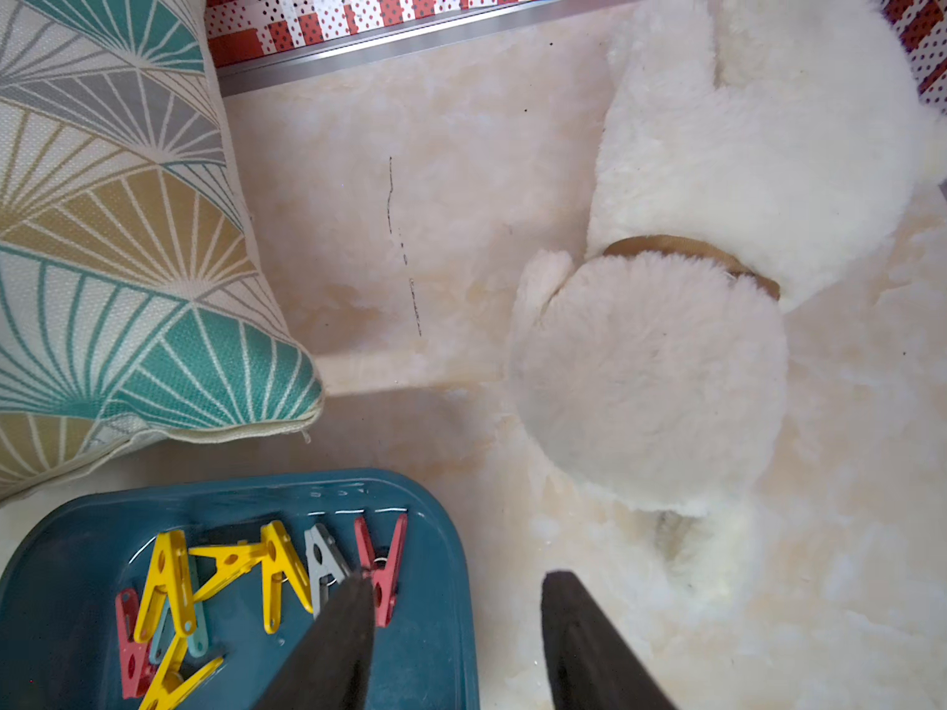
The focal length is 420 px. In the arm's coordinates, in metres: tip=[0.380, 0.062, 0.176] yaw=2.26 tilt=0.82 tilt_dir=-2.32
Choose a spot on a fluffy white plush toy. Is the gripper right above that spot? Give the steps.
Fluffy white plush toy: pixel (694, 260)
Where the gripper would land: (493, 563)
Gap right in the image ≈ 0.092 m
Gap up in the image ≈ 0.115 m
Image right, in the arm's axes = (cos(yaw), sin(yaw)) = (cos(2.26), sin(2.26)) = (-0.636, 0.772)
Image up, in the arm's axes = (-sin(yaw), cos(yaw)) = (-0.772, -0.636)
Move = gap right × image right + gap up × image up = 0.092 × (-0.636, 0.772) + 0.115 × (-0.772, -0.636) = (-0.147, -0.002) m
Target = tip + move = (0.380, 0.062) + (-0.147, -0.002) = (0.233, 0.060) m
Length of the move = √((-0.147)² + (-0.002)²) = 0.147 m
Lined up (within 0.02 m)? 0.147 ≥ 0.02, so no
